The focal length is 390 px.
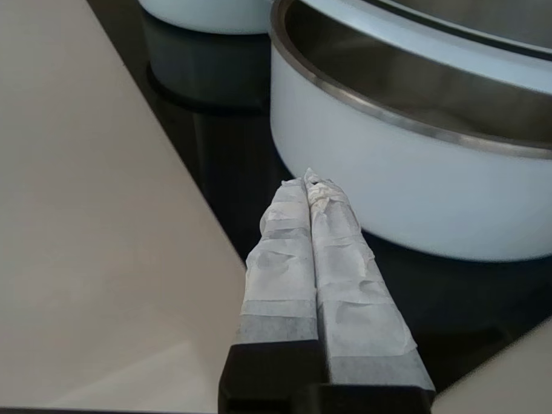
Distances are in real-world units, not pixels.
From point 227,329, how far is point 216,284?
35 millimetres

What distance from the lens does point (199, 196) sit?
0.327m

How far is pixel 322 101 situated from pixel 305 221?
174 millimetres

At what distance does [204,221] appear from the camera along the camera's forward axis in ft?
1.013

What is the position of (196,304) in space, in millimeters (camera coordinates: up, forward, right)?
(-66, 262, -54)

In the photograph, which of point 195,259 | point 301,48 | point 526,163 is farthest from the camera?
point 301,48

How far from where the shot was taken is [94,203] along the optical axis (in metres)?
0.315

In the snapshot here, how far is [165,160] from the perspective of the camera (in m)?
0.358

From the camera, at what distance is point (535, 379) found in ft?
0.732

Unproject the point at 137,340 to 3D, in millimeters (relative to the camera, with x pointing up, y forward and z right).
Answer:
(-85, 245, -88)

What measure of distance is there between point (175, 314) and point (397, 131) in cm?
18.4

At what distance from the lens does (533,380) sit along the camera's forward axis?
0.223m

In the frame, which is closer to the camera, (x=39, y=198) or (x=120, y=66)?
(x=39, y=198)

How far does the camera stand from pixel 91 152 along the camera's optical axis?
359 millimetres

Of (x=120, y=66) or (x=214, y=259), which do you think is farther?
(x=120, y=66)

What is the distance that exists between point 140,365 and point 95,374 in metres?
0.025

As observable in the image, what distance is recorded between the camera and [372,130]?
24.5 cm

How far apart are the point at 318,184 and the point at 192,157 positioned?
0.257 meters

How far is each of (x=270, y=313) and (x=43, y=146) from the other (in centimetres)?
36.3

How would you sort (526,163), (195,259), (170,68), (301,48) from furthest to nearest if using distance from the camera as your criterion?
1. (170,68)
2. (301,48)
3. (195,259)
4. (526,163)

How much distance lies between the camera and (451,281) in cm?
27.1

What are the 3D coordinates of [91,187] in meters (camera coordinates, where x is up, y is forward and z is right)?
(0.016, 0.327, -0.155)

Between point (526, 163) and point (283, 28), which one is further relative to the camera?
point (283, 28)
